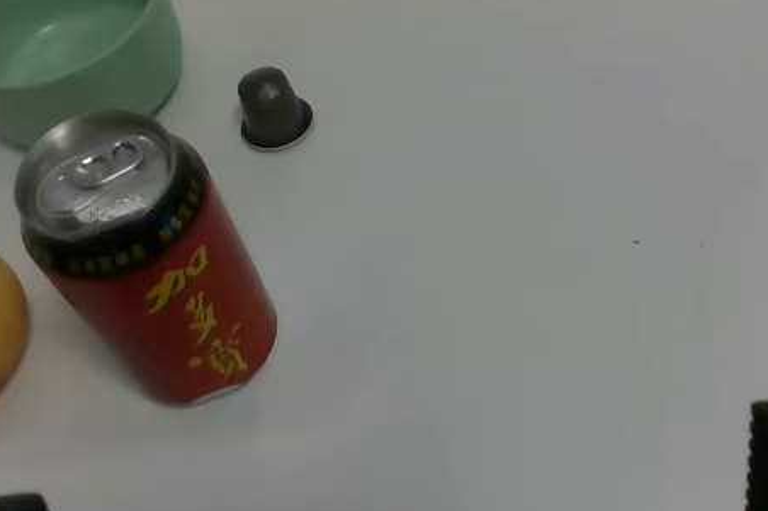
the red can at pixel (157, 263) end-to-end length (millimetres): 117
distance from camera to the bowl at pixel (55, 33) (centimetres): 56
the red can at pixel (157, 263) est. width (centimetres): 6
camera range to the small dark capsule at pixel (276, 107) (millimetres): 489
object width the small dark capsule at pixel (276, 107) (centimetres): 3
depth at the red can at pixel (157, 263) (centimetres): 34
